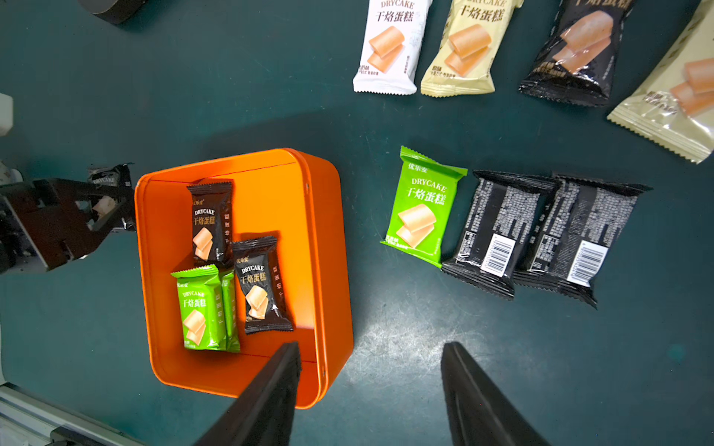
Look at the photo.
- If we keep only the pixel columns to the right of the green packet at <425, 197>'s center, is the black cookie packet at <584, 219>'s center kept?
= yes
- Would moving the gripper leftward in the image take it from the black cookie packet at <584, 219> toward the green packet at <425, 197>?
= yes
